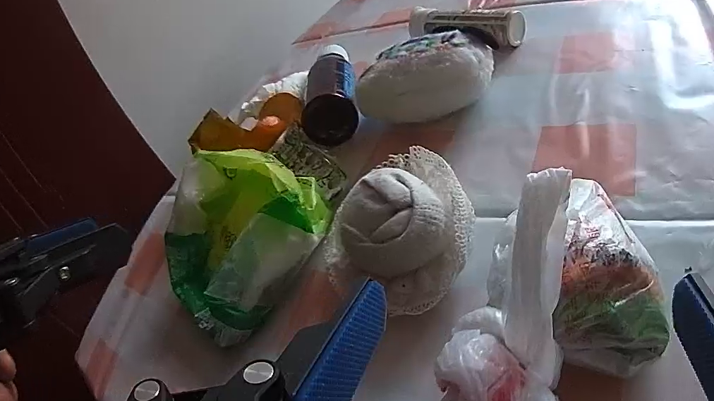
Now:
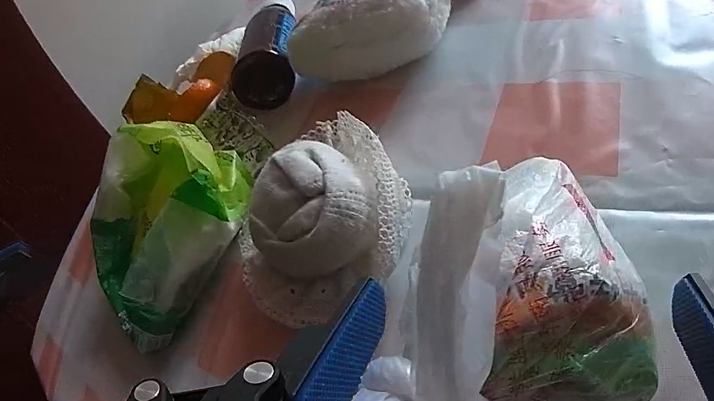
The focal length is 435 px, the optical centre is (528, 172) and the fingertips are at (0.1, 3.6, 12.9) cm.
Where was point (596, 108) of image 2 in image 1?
[617, 145]
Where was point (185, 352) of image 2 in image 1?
[262, 346]
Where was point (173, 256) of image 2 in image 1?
[260, 262]
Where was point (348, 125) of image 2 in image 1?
[419, 157]
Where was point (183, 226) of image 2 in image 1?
[271, 237]
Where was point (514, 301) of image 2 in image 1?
[569, 264]
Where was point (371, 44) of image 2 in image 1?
[430, 93]
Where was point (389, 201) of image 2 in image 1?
[461, 213]
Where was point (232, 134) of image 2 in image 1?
[300, 165]
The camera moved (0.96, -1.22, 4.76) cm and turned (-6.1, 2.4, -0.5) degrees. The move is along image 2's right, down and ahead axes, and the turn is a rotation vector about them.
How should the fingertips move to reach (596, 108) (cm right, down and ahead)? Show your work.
Match in image 1: (617, 145)
Lens distortion: small
Corrected for the turn = (617, 145) rotated by (6.1, -2.4, 0.5) degrees = (600, 99)
Parallax in y = 99 − 108 = -9 px, too small to triangulate
Depth ≈ 18.6 cm
Right of the camera = (x − centre x) × depth / focal length = (596 − 528) × 18.6 / 435 = 2.9 cm
Down from the camera = (y − centre y) × depth / focal length = (108 − 172) × 18.6 / 435 = -2.7 cm
From the fingertips = (right, down, depth) − fingertips = (2.9, -2.7, 18.6) − (0.1, 3.6, 12.9) = (2.8, -6.3, 5.7) cm
Between the fingers? no
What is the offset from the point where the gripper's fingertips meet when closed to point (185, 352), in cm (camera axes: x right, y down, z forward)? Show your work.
Match in image 1: (262, 346)
Lens distortion: too large to triangulate
Depth ≈ 14.1 cm
Right of the camera ≈ -15.9 cm
Down from the camera ≈ 8.4 cm
From the fingertips = (right, down, depth) − fingertips = (-15.9, 8.4, 14.1) − (0.1, 3.6, 12.9) = (-16.0, 4.8, 1.2) cm
Between the fingers? no
